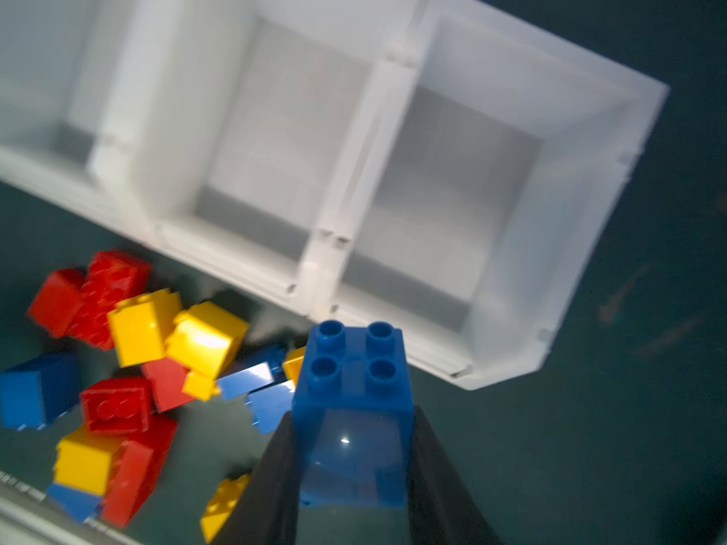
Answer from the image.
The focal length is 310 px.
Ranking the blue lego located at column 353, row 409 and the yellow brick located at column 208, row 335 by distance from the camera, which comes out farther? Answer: yellow brick
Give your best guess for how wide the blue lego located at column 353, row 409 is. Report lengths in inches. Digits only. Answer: 1.2
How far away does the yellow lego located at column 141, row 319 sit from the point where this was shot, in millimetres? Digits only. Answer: 216
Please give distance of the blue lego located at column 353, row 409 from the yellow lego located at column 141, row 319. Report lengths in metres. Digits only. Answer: 0.200
